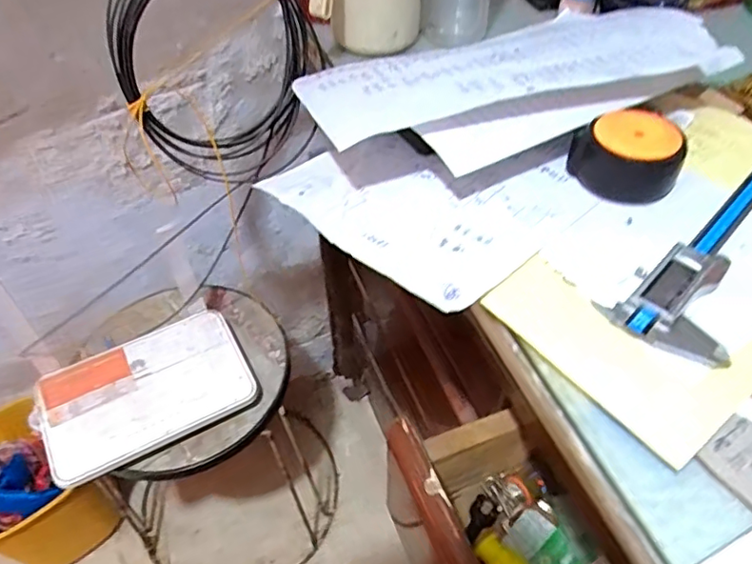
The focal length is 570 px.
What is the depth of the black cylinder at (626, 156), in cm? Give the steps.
Edge pixels: (567, 153), (687, 153)
Actual size ~ 8.2 cm
Size in pixels = 687 - 567 = 120 px
Distance from the camera = focal length * actual size / size in pixels = 570 * 8.2 / 120 = 39.0 cm
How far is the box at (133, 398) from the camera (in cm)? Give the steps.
Edge pixels: (42, 439), (246, 356)
Actual size ~ 26.5 cm
Size in pixels = sqrt((246 - 42)**2 + (439 - 356)**2) = 220 px
Distance from the camera = focal length * actual size / size in pixels = 570 * 26.5 / 220 = 68.7 cm
